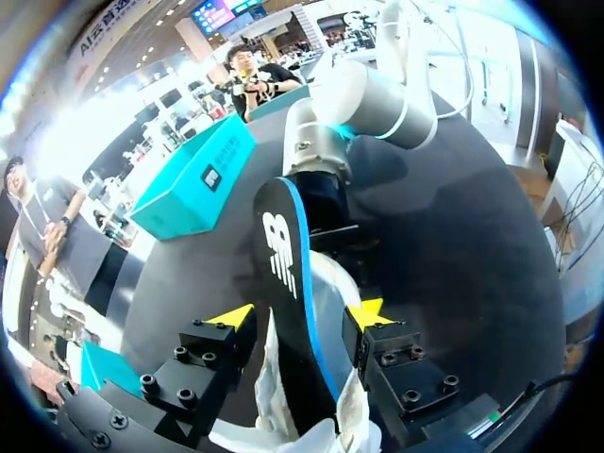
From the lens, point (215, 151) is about 17.5 inches away.
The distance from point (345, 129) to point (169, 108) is 229.5 inches.
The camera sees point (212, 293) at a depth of 12.5 inches.
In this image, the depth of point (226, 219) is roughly 16.9 inches.
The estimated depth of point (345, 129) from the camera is 10.3 inches.
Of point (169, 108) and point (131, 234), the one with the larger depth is point (169, 108).
